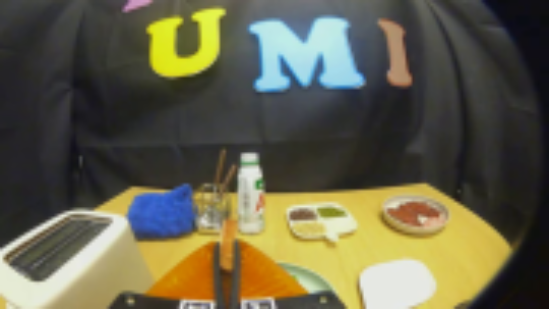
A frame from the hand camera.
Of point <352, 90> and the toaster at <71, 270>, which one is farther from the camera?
point <352, 90>

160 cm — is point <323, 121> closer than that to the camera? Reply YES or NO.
YES

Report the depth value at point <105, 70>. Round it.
roughly 62 cm

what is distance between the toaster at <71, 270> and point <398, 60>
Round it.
roughly 96 cm

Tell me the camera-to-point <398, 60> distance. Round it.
roughly 61 cm

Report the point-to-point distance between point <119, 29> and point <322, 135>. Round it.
roughly 95 cm

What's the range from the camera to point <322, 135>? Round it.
roughly 67 cm

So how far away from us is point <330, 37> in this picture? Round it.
roughly 60 cm

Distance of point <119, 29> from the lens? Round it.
roughly 59 cm

